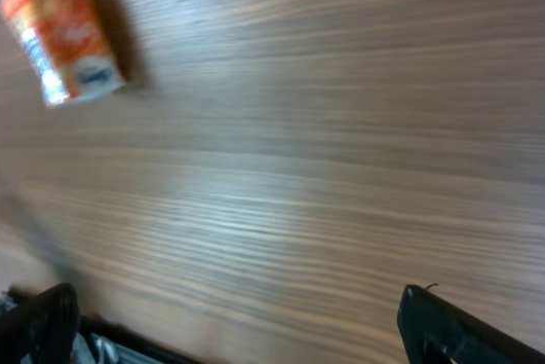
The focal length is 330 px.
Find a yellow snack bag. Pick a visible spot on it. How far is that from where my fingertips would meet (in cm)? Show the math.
Where the fingertips would meet: pixel (238, 300), depth: about 9.5 cm
Yellow snack bag: pixel (51, 20), depth: about 21.7 cm
Ahead = object depth - fingertip depth = 21.7 - 9.5 = 12.2 cm
Right of the fingertips: about -12.3 cm
Down from the fingertips: about -13.9 cm
Straight-line distance = sqrt(ahead^2 + right^2 + down^2) = sqrt(12.2^2 + (-12.3)^2 + (-13.9)^2) = 22.2 cm
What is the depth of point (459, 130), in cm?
16.9
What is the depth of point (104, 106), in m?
0.28
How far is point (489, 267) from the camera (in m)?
0.19
